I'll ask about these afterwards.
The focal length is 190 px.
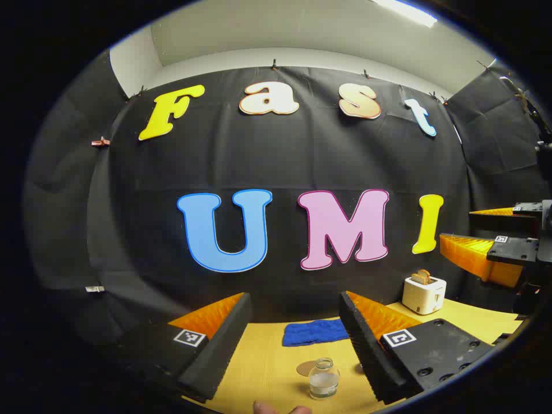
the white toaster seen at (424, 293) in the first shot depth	49 cm.
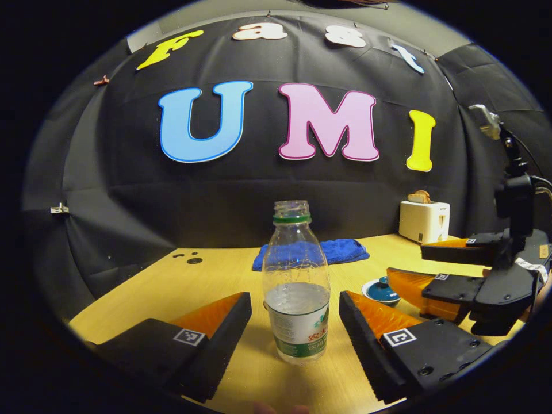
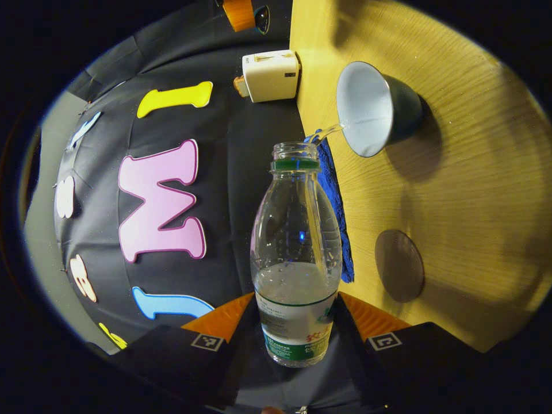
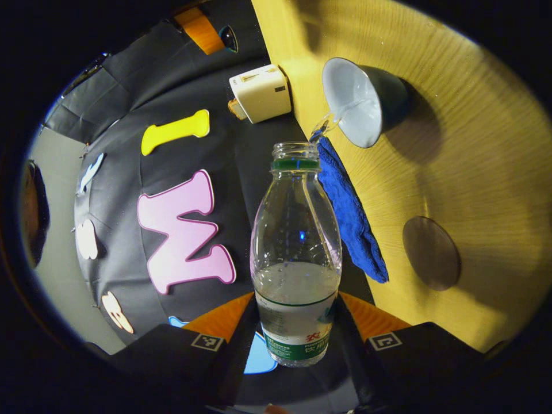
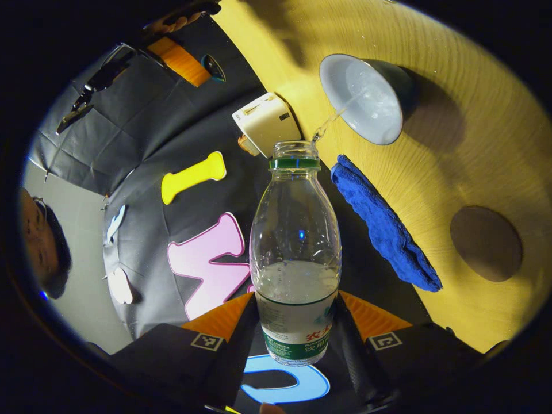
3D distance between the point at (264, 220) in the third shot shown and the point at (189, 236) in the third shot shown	41 cm.
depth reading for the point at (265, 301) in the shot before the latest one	10 cm.
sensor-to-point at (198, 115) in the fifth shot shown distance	70 cm.
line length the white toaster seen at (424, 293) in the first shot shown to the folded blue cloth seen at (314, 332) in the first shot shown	49 cm.
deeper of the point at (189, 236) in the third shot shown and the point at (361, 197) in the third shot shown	The point at (189, 236) in the third shot shown.
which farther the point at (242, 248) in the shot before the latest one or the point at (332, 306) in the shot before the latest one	The point at (242, 248) in the shot before the latest one.
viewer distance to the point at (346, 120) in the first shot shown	64 cm.
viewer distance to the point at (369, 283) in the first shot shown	63 cm.
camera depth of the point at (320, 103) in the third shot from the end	34 cm.
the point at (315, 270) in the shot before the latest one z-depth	9 cm.
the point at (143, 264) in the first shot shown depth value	61 cm.
